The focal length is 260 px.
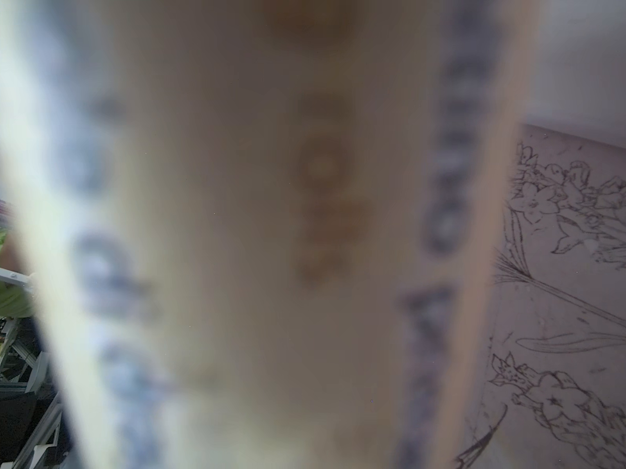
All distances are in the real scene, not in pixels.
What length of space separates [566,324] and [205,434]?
0.542ft

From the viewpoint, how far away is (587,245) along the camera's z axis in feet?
0.481

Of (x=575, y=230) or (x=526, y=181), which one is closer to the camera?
(x=575, y=230)

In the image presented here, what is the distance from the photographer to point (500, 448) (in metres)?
0.139

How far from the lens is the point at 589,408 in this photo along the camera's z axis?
0.423 ft

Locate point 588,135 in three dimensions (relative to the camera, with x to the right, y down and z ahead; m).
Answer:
(0.148, -0.050, 0.162)

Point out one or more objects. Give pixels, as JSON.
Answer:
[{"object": "blurred menu", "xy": [258, 243]}]

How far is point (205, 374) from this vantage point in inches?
1.84

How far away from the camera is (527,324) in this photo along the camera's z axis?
0.489ft

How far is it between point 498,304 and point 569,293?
1.12 inches

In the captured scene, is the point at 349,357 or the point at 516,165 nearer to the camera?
the point at 349,357

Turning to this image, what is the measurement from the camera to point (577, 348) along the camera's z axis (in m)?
0.137

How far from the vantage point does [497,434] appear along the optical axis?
0.465 ft

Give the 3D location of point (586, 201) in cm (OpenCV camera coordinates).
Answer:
(13.8, -1.6, 15.3)

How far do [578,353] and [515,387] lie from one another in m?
0.029

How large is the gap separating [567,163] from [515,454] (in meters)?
0.142

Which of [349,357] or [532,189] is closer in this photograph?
[349,357]

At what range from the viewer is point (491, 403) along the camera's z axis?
0.147 meters
